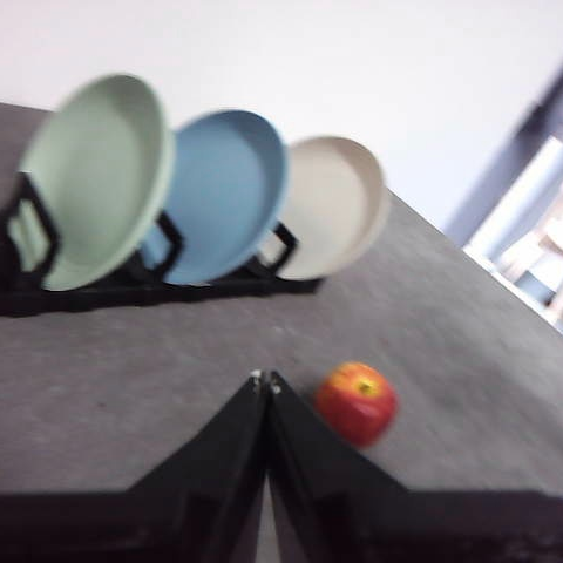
Query: How far forward until the jaws are level with the apple seen at (357, 402)?
A. 0.146 m
B. 0.040 m
C. 0.279 m
D. 0.076 m
Result: C
Query: Determine the left-right offset of the apple seen at (357, 402) from the fingertips.
A. right by 0.079 m
B. left by 0.079 m
Result: A
Query: Looking at the wrist camera feed, what's the up/down separation between the apple seen at (357, 402) and the gripper's pointing line?
A. up by 0.187 m
B. down by 0.187 m
Result: B
